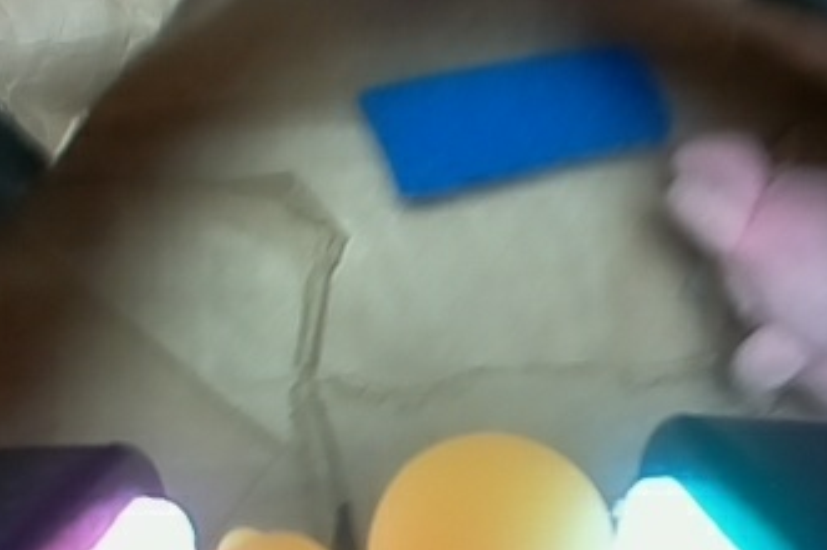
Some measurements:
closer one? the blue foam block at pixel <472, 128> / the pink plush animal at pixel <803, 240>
Pretty sure it's the pink plush animal.
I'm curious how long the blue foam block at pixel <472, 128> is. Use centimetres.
It comes to about 6.9 cm.
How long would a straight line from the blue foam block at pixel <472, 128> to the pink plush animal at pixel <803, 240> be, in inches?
3.1 in or so.
